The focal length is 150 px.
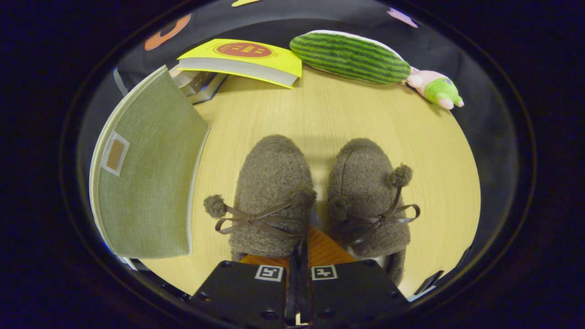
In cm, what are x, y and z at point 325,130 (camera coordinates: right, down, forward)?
(4.4, -6.3, 22.0)

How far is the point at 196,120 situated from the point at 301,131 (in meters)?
0.176

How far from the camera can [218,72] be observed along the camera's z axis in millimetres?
261

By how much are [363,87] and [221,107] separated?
332mm

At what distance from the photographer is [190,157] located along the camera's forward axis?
0.597 feet

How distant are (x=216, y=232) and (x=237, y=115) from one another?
0.227 metres

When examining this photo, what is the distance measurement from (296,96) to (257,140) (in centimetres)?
13.4

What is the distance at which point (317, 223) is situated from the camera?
0.162 m

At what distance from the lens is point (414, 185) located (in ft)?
0.570

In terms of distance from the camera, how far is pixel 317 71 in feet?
1.021

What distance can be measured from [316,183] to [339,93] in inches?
8.89

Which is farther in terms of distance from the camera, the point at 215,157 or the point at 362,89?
the point at 362,89

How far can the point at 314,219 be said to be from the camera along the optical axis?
165 mm

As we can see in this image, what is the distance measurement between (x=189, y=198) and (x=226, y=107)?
0.214 metres

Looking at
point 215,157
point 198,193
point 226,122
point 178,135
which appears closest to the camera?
point 178,135

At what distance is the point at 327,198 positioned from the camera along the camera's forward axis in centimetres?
15.8

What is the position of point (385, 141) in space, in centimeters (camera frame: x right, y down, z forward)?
(14.8, -4.7, 21.0)

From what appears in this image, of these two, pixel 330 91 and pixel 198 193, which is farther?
pixel 330 91

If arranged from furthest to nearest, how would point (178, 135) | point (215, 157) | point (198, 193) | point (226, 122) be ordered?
1. point (226, 122)
2. point (215, 157)
3. point (198, 193)
4. point (178, 135)

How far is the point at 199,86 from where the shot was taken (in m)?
0.229

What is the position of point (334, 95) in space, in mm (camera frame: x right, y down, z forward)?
(78, -168, 263)

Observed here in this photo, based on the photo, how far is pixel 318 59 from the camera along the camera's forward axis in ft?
0.790

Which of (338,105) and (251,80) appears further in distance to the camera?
(251,80)
